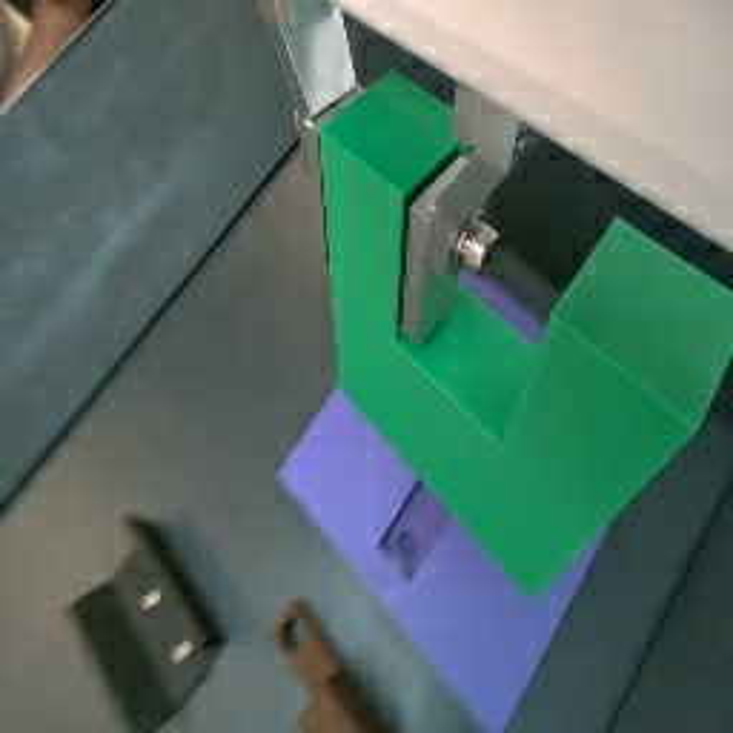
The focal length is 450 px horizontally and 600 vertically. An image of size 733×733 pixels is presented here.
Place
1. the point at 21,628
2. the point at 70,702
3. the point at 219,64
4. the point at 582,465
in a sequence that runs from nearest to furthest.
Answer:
the point at 582,465 → the point at 70,702 → the point at 21,628 → the point at 219,64

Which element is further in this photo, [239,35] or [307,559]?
[239,35]

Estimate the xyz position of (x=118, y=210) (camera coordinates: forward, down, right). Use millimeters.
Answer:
(500, -132, -270)

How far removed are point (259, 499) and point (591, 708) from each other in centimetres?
32.1

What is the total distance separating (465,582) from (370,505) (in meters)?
0.09

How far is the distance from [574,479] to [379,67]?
17.17 inches

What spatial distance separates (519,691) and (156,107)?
55.9 cm

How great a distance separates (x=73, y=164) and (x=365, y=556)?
43.6cm

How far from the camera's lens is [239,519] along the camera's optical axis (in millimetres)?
447

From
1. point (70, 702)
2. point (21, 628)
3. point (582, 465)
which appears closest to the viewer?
point (582, 465)

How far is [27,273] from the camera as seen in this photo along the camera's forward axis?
1.550ft

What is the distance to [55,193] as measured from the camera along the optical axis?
1.558 feet

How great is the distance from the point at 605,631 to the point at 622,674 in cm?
2.6

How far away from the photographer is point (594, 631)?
37.2 cm

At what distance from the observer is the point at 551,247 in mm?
458

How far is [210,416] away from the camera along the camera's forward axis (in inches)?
19.06

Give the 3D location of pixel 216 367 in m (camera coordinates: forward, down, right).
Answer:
(0.500, 0.002, -0.159)

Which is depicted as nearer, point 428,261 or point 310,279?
point 428,261

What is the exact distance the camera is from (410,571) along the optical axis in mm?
374

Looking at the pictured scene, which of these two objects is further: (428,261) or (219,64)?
(219,64)

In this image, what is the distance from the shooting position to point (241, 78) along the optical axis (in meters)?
0.54

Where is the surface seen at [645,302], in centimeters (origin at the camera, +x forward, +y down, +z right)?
(9.5, -1.0, 6.1)

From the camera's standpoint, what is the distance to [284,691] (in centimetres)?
39.6
